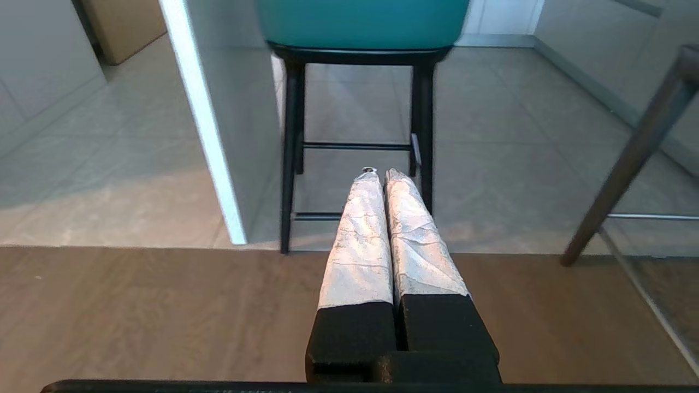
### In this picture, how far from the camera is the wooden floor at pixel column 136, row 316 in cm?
Roughly 84.1 cm from the viewpoint.

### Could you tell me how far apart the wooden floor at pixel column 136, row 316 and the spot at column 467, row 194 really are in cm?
I'd say 103.0 cm.

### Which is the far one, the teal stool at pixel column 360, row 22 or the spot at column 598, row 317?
The spot at column 598, row 317.

